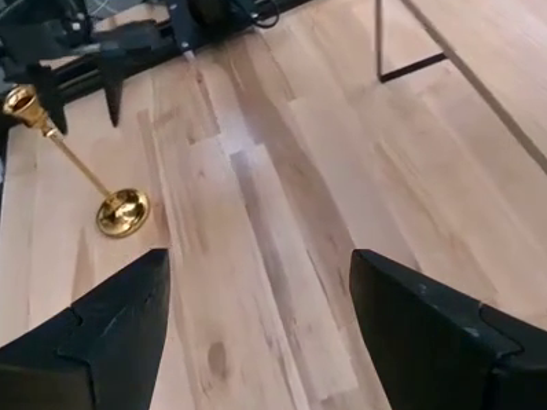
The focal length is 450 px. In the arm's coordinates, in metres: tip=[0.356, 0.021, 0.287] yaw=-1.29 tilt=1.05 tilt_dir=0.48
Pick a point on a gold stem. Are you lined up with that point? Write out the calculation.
Gold stem: at (54, 134)
Where the gripper would land, going straight down: below the picture
Error right in the picture ≈ -0.227 m
Error up in the picture ≈ 0.240 m
Picture right, in the arm's axes = (cos(yaw), sin(yaw)) = (cos(-1.29), sin(-1.29)) = (0.277, -0.961)
Picture up, in the arm's axes = (-sin(yaw), cos(yaw)) = (0.961, 0.277)
Move = error right * picture right + error up * picture up = -0.227 * (0.277, -0.961) + 0.240 * (0.961, 0.277) = (0.168, 0.285) m
New position = tip + move = (0.356, 0.021) + (0.168, 0.285) = (0.524, 0.306) m
Distance to move = sqrt(0.168^2 + 0.285^2) = 0.331 m
Lined up (within 0.02 m)? 0.331 >= 0.02, so no
